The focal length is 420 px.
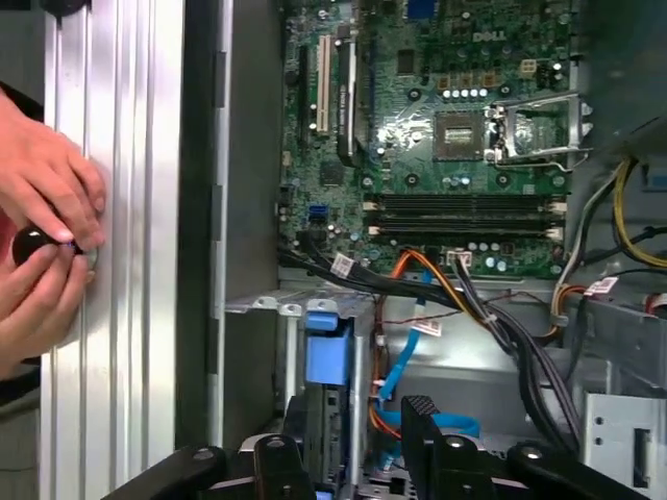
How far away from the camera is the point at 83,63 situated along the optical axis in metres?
0.46

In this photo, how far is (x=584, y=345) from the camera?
28.7cm

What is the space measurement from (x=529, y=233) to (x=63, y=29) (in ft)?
1.78

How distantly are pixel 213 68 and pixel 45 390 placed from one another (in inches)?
17.38

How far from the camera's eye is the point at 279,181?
0.38 metres

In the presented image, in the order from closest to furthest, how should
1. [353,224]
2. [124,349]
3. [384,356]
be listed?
1. [384,356]
2. [353,224]
3. [124,349]

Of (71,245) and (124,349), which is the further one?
(124,349)

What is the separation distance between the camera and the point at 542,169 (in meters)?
0.34

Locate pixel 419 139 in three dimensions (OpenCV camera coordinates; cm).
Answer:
(7.7, -10.0, 35.9)

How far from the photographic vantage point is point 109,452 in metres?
0.45

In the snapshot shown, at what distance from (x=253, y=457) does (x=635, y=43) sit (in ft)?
1.01

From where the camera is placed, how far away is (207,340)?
0.24 m

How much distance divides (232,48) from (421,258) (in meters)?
0.20

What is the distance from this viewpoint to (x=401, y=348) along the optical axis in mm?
377

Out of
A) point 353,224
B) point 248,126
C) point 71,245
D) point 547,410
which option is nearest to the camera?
point 547,410

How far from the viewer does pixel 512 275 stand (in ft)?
1.13

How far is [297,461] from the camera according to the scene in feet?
0.33

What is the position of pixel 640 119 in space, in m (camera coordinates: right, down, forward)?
(0.181, -0.079, 0.239)

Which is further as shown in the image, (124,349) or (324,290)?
(124,349)

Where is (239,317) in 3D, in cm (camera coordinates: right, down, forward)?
(-6.9, 4.7, 30.9)

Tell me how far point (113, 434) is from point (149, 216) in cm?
24.5

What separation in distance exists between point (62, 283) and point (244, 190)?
10.12 inches
